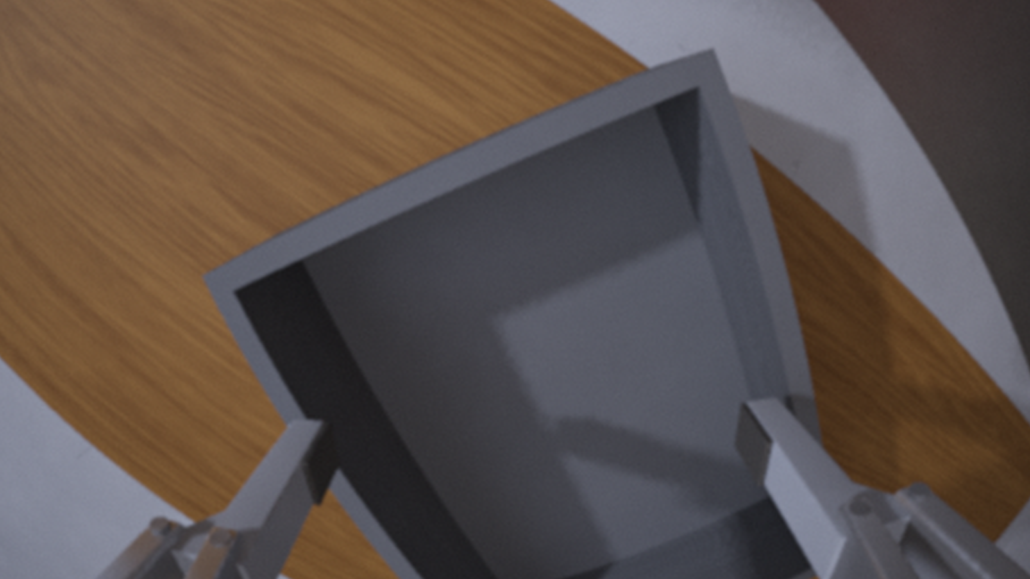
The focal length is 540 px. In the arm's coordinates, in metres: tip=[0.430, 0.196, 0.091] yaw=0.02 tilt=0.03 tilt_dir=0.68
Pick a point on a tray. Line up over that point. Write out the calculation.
Tray: pixel (550, 371)
Going straight down, the gripper lands at: (529, 357)
Gap right in the picture ~ 0.007 m
Gap up in the picture ~ -0.005 m
Picture right, in the arm's axes = (cos(yaw), sin(yaw)) = (cos(0.02), sin(0.02)) = (1.000, 0.020)
Picture up, in the arm's axes = (-sin(yaw), cos(yaw)) = (-0.020, 1.000)
Move = gap right * picture right + gap up * picture up = 0.007 * (1.000, 0.020) + (-0.005) * (-0.020, 1.000) = (0.007, -0.005) m
Target = tip + move = (0.430, 0.196) + (0.007, -0.005) = (0.437, 0.191) m
Distance to move = sqrt(0.007**2 + (-0.005)**2) = 0.009 m
Already lined up (within 0.02 m)? 0.009 < 0.02, so yes
